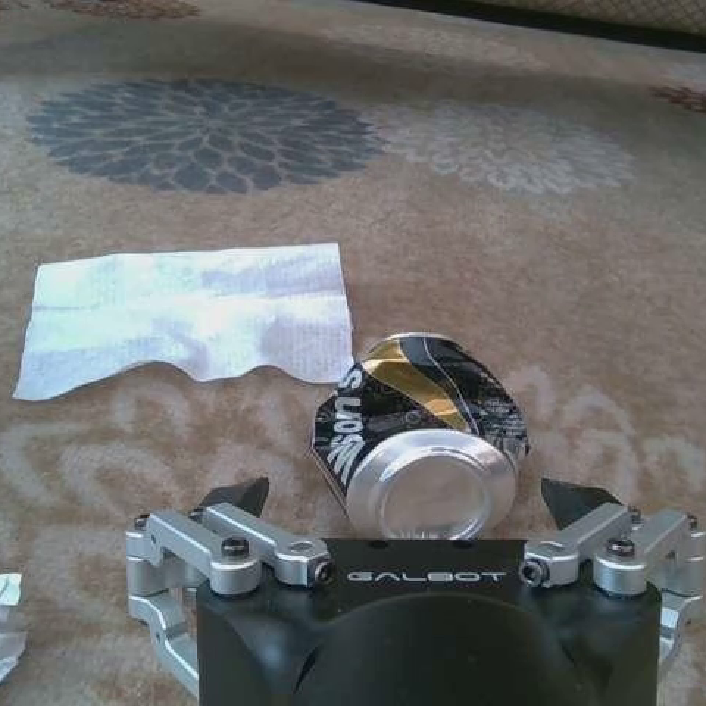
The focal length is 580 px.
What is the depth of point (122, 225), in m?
0.440
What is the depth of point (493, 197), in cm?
56.1
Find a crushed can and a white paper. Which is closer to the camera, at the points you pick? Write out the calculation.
Crushed can: pixel (418, 436), depth ≈ 21.9 cm
White paper: pixel (191, 315), depth ≈ 33.6 cm
Compare the depths: 21.9 < 33.6
Closer to the camera: crushed can
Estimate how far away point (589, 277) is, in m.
0.455
